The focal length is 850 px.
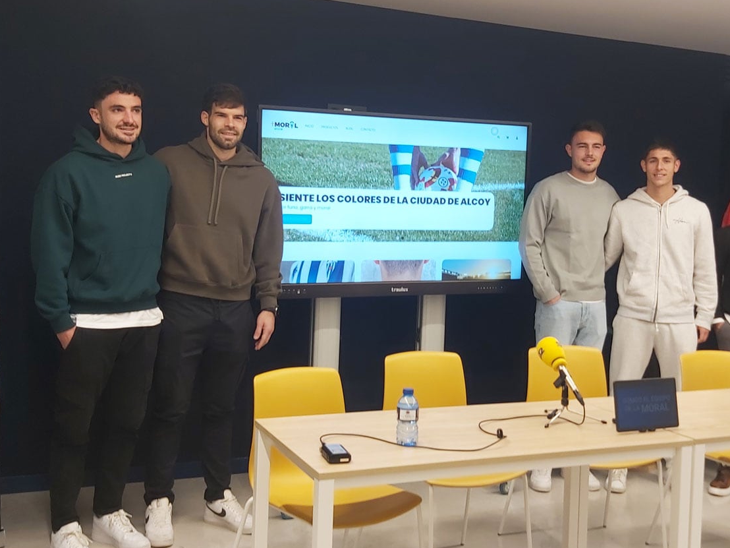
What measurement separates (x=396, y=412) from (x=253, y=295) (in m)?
1.95

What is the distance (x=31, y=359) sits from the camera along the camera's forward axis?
4249 millimetres

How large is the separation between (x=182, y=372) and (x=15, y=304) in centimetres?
102

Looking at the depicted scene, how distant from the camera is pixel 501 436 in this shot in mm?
2638

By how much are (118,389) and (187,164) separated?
101cm

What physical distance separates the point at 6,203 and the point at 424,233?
6.83 feet

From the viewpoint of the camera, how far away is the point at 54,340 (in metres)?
4.26

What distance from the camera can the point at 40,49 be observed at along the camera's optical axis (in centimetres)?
416

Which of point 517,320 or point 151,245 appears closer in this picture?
point 151,245

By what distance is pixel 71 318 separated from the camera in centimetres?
342

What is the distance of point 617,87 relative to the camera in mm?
5480

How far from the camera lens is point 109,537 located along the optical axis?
12.1ft

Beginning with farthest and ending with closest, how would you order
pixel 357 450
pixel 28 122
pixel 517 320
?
pixel 517 320, pixel 28 122, pixel 357 450

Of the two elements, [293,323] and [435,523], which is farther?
[293,323]

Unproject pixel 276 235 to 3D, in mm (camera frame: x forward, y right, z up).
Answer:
(3977, -410, 181)

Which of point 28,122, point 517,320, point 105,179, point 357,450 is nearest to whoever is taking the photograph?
point 357,450

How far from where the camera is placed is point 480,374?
17.4 ft

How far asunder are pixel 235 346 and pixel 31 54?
173 cm

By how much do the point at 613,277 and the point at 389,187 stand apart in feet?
6.33

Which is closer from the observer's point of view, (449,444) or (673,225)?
(449,444)

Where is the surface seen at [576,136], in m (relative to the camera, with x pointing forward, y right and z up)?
(4.52, 1.14, 0.74)

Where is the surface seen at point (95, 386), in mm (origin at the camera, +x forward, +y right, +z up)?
(3513, -1091, -454)

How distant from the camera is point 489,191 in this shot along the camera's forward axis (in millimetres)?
4696
